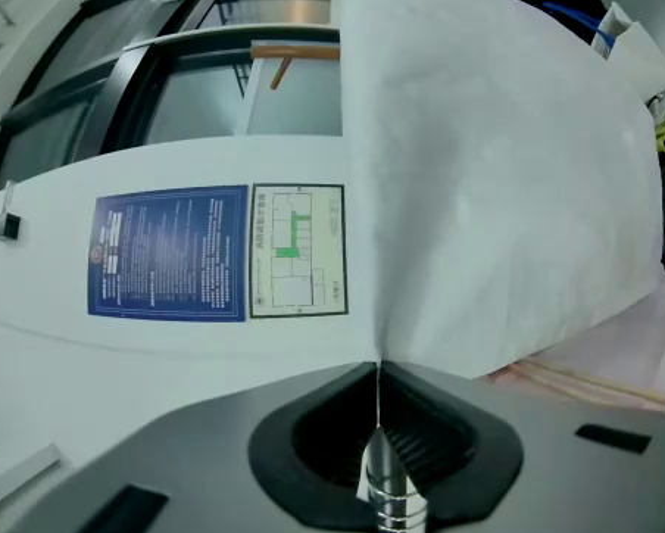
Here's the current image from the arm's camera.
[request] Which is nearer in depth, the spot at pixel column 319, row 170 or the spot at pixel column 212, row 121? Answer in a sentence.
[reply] The spot at pixel column 319, row 170 and the spot at pixel column 212, row 121 differ in depth, and the closer of them is the spot at pixel column 319, row 170.
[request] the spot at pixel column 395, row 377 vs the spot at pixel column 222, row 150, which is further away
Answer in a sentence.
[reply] Measured from the camera, the farther of the spot at pixel column 395, row 377 and the spot at pixel column 222, row 150 is the spot at pixel column 222, row 150.
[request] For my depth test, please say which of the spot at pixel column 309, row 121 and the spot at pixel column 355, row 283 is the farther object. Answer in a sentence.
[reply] Between the spot at pixel column 309, row 121 and the spot at pixel column 355, row 283, the object deeper in the scene is the spot at pixel column 309, row 121.
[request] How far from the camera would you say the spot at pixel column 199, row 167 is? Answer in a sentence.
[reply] From where the picture was taken, the spot at pixel column 199, row 167 is about 48.9 cm away.
